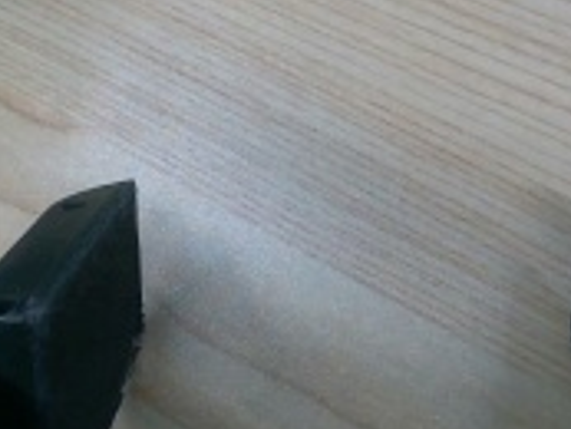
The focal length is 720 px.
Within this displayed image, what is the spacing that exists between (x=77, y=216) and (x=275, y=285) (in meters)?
0.037

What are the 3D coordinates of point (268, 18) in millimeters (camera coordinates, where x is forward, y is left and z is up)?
(134, 3, 37)

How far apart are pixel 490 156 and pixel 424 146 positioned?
0.036ft

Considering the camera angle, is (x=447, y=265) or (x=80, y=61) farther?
(x=80, y=61)

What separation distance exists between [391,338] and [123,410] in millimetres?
39

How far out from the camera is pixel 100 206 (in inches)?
3.21

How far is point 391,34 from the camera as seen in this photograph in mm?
132

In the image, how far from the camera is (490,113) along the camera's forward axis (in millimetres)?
123

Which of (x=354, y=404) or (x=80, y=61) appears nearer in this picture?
(x=354, y=404)

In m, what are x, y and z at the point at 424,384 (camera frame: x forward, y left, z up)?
(0.101, -0.020, -0.024)

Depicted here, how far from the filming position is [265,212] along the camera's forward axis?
115 mm

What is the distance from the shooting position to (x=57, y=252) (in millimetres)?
71

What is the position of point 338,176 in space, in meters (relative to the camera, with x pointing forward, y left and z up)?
(0.118, -0.009, 0.006)

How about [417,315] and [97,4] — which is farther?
[97,4]

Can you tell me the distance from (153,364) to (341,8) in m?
0.075

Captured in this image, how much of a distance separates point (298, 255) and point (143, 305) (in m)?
0.025

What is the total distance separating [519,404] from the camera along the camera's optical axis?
0.100 meters

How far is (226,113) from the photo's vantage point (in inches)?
4.88

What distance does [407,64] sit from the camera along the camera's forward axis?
12.9 centimetres

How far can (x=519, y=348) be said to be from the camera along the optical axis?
0.104m
